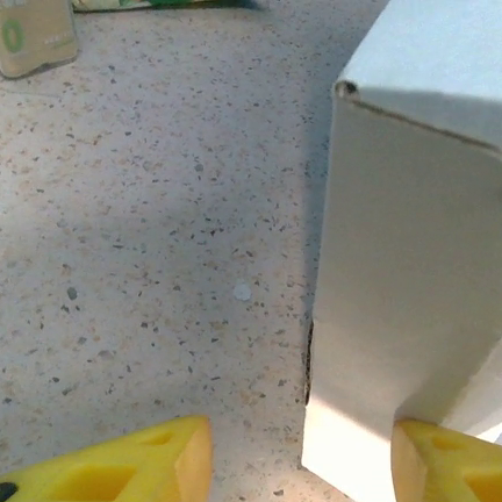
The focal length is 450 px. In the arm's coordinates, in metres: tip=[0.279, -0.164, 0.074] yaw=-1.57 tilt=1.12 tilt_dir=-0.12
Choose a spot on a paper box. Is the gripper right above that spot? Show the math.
Paper box: at (477, 274)
Where the gripper would land: (250, 499)
Error right in the image ≈ 0.010 m
Error up in the image ≈ 0.008 m
Image right, in the arm's axes = (cos(yaw), sin(yaw)) = (cos(-1.57), sin(-1.57)) = (0.001, -1.000)
Image up, in the arm's axes = (-sin(yaw), cos(yaw)) = (1.000, 0.001)
Move = error right × image right + error up × image up = 0.010 × (0.001, -1.000) + 0.008 × (1.000, 0.001) = (0.008, -0.010) m
Goal = tip + move = (0.279, -0.164) + (0.008, -0.010) = (0.287, -0.174) m
Length of the move = √(0.008² + (-0.010)²) = 0.013 m
Lined up (within 0.02 m)? 0.013 < 0.02, so yes
